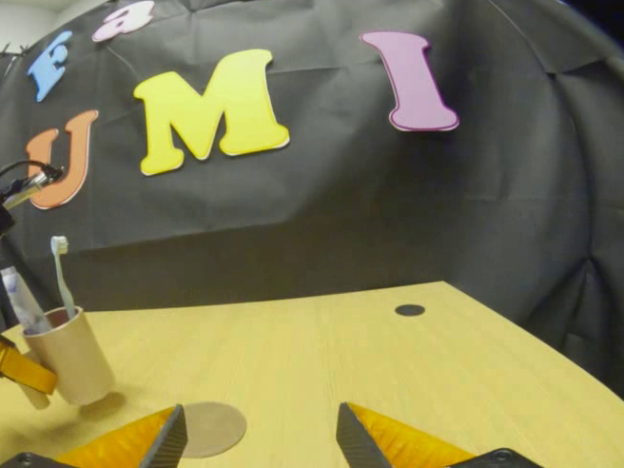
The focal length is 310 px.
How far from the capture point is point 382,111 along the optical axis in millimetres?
588

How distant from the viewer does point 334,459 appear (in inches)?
7.45

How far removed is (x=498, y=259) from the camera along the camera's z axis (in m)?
0.60

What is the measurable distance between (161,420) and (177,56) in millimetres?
883

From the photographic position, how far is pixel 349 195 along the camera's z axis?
625 mm

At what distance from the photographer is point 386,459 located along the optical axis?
0.255ft

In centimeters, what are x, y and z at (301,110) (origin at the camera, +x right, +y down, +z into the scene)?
(-1.3, -30.6, 61.6)

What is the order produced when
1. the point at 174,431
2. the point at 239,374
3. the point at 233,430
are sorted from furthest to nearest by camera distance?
the point at 239,374 → the point at 233,430 → the point at 174,431

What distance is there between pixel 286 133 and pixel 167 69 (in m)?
0.40

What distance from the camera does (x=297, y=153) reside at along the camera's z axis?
62.3 cm

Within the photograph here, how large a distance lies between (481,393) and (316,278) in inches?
17.77

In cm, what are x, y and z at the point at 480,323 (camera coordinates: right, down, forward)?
(28.3, 15.0, 42.4)

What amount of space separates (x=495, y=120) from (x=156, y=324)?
0.92 m

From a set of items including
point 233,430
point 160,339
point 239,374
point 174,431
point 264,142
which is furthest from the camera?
point 264,142

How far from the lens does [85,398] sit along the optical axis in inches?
8.32

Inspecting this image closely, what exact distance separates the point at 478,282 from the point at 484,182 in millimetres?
253

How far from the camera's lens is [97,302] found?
2.121ft

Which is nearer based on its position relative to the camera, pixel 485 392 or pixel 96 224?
pixel 485 392

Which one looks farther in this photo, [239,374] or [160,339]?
[160,339]

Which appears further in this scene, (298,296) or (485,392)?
(298,296)

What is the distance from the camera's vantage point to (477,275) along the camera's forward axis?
2.043 ft

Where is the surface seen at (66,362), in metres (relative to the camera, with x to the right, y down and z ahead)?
(-0.245, 0.140, 0.205)

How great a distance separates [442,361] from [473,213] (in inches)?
15.90
